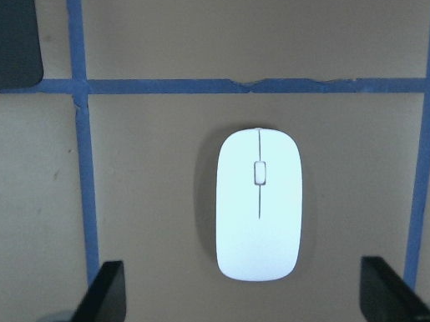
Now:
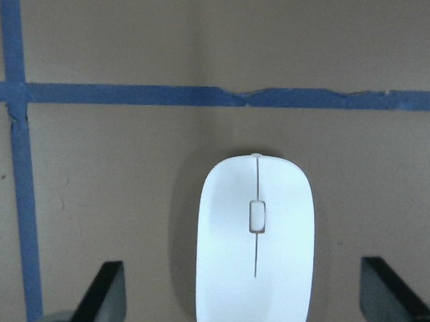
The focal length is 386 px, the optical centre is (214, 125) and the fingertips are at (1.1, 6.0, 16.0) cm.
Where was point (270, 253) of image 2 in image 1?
[270, 201]
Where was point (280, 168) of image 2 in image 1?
[276, 137]
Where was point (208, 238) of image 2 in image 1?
[223, 192]
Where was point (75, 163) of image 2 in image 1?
[124, 139]
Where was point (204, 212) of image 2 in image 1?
[221, 171]
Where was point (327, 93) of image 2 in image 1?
[309, 81]
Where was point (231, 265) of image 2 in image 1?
[241, 210]
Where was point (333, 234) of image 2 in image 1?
[317, 189]
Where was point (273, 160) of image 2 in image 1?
[271, 132]
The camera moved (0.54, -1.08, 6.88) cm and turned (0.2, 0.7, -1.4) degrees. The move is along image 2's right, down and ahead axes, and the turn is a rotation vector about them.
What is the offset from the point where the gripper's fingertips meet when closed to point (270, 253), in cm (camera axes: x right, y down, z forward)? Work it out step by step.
Match in image 1: (270, 201)
Lens distortion: small
Corrected for the turn = (270, 201) rotated by (-0.2, -0.7, 1.4) degrees = (263, 204)
Disparity in y = 204 - 253 = -49 px
Pixels from centre = 204 - 125 = 79 px
Depth = (focal length * move down - pixels from centre * move ahead) / disparity = (386 * (-1.08) - 79 * 6.88) / (-49) = (-416.88 - 543.52) / (-49) = -960.4 / (-49) = 19.6 cm
Right of the camera = (x - centre x) * depth / focal length = (270 - 214) * 19.6 / 386 = 2.8 cm
Down from the camera = (y - centre y) * depth / focal length = (253 - 125) * 19.6 / 386 = 6.5 cm
Offset = (right, down, depth) - fingertips = (2.8, 6.5, 19.6) - (1.1, 6.0, 16.0) = (1.7, 0.5, 3.6) cm
Between the fingers? no
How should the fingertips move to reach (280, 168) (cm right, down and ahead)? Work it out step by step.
Match in image 1: (276, 137)
Lens distortion: small
Corrected for the turn = (276, 137) rotated by (-0.2, -0.7, 1.4) degrees = (271, 140)
Disparity in y = 140 - 168 = -28 px
Pixels from centre = 140 - 125 = 15 px
Depth = (focal length * move down - pixels from centre * move ahead) / disparity = (386 * (-1.08) - 15 * 6.88) / (-28) = (-416.88 - 103.2) / (-28) = -520.08 / (-28) = 18.6 cm
Right of the camera = (x - centre x) * depth / focal length = (280 - 214) * 18.6 / 386 = 3.2 cm
Down from the camera = (y - centre y) * depth / focal length = (168 - 125) * 18.6 / 386 = 2.1 cm
Offset = (right, down, depth) - fingertips = (3.2, 2.1, 18.6) - (1.1, 6.0, 16.0) = (2.1, -3.9, 2.6) cm
Between the fingers? no
